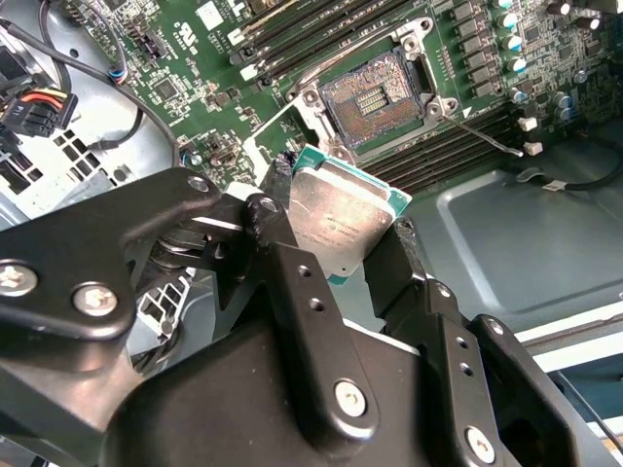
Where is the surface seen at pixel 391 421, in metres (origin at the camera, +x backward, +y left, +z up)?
(-0.071, -0.015, -0.036)

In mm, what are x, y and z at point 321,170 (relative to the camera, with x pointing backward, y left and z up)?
(-143, -4, 23)

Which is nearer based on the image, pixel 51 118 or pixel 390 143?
pixel 51 118

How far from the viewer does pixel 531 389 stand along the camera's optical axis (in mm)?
92

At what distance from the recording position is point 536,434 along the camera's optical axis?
3.41 inches

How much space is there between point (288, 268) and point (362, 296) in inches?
7.15

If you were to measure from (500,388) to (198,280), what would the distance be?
295 mm

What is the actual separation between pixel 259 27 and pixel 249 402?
234 mm

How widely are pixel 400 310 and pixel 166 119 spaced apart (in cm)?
22.7

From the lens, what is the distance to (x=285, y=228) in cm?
11.1

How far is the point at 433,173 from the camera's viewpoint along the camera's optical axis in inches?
11.56

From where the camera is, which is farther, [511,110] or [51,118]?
[511,110]

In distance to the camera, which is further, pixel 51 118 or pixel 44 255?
pixel 51 118

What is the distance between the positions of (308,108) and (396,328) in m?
0.185

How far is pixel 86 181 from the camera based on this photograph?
0.273 meters

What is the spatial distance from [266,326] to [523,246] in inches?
8.16

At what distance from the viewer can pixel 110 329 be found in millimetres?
60

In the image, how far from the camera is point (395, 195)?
0.147m

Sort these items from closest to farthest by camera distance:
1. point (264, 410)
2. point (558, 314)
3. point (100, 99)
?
point (264, 410) < point (558, 314) < point (100, 99)

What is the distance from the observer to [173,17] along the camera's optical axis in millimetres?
237

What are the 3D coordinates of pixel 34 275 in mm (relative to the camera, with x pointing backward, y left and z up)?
(-61, 44, -7)

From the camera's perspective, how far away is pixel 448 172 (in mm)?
293

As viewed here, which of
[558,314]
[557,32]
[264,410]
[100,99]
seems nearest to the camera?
[264,410]
